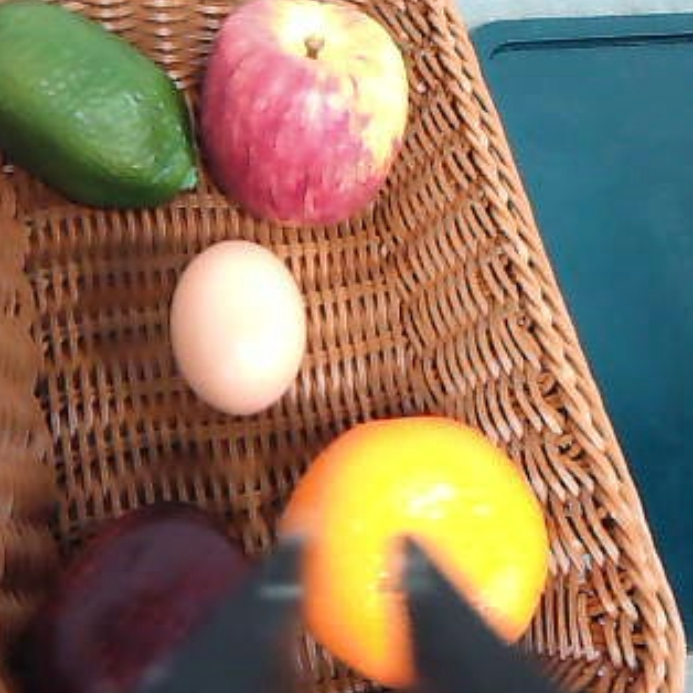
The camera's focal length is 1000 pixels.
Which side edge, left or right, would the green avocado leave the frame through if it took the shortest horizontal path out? left
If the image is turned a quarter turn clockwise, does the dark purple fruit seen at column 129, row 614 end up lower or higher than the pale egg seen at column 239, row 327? higher
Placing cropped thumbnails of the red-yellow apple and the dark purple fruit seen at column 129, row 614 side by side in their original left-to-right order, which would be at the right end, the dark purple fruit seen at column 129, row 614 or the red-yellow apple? the red-yellow apple
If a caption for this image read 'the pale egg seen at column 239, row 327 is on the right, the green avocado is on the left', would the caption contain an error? no
